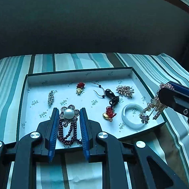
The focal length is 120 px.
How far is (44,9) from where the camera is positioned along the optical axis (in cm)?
47.9

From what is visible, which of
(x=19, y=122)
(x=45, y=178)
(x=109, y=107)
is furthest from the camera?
(x=109, y=107)

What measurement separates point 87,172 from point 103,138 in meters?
0.17

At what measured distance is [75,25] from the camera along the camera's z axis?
1.959ft

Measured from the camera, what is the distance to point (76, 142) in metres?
0.24

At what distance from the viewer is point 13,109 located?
10.27 inches

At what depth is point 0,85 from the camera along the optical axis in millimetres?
316

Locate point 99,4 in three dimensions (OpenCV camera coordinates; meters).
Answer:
(0.050, -0.482, 0.539)

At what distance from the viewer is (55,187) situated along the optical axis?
168 mm

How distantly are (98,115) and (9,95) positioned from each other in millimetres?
255

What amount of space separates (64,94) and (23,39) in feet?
1.64

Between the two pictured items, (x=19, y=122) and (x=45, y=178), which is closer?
(x=45, y=178)

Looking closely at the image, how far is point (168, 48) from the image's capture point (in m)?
0.93

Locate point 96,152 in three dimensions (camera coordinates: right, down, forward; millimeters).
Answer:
(3, 37, 72)

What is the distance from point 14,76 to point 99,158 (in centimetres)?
40.4

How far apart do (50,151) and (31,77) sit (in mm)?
288

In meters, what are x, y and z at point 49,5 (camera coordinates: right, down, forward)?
(-0.205, -0.449, 0.470)

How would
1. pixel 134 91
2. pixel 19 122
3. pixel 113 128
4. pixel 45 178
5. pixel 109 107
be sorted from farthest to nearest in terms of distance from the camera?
pixel 134 91 → pixel 109 107 → pixel 113 128 → pixel 19 122 → pixel 45 178

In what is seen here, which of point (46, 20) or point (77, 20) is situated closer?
point (46, 20)

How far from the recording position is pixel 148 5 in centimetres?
59.7

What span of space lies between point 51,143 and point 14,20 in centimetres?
68.3

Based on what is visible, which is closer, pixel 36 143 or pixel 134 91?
pixel 36 143

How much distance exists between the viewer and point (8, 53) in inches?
22.98
